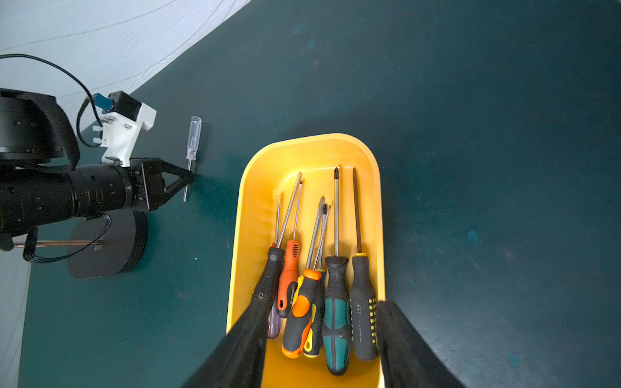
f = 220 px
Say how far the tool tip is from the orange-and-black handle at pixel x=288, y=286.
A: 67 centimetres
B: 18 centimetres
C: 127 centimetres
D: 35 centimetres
B
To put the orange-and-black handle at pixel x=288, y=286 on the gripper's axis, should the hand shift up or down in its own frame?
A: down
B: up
A
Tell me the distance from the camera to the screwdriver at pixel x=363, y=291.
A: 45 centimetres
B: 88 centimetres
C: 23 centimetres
C
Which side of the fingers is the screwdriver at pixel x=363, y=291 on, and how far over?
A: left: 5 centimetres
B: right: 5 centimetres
B
